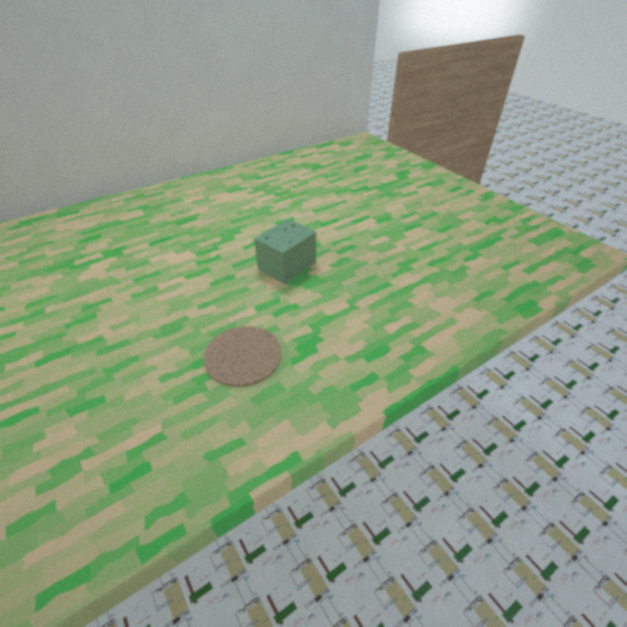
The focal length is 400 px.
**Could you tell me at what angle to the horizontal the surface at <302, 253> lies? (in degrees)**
90°.

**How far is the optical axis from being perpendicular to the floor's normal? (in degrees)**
43°.

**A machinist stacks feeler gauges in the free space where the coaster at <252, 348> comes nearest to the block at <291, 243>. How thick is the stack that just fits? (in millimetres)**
95 mm.

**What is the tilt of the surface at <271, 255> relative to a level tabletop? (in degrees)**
90°.

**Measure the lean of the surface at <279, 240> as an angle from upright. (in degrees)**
90°.

